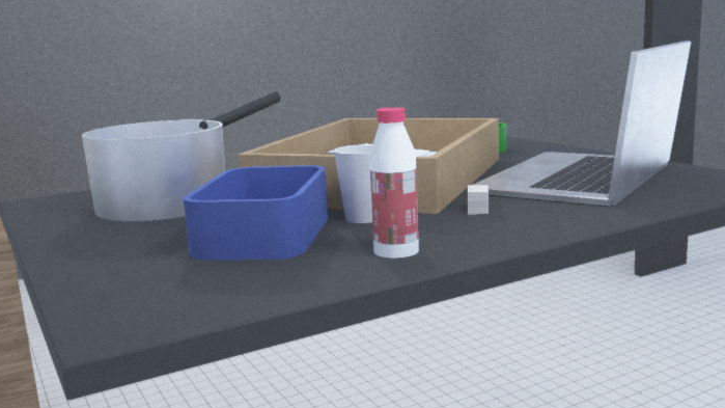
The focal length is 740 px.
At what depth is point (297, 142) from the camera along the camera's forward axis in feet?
4.027

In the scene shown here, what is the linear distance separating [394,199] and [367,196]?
156mm

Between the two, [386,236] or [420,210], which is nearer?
[386,236]

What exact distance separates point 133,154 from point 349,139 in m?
0.514

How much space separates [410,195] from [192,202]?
0.796ft

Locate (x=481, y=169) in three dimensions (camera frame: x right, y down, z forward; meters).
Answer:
(0.197, -0.057, 1.220)

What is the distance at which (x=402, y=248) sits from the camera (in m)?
0.808

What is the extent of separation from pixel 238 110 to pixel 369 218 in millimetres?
377

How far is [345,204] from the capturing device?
37.86 inches

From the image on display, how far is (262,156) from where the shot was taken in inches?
41.95

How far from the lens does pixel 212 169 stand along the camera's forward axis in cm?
106.9

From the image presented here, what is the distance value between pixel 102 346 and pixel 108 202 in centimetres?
46.0

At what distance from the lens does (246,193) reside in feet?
3.341

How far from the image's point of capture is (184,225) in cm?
99.2

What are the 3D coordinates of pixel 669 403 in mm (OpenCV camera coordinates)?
(957, 621, 2293)

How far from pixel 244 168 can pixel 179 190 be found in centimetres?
10.0

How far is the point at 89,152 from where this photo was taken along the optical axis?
103.7cm

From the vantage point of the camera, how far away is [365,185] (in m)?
0.942

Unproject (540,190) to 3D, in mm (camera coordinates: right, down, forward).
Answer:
(250, -19, 1037)
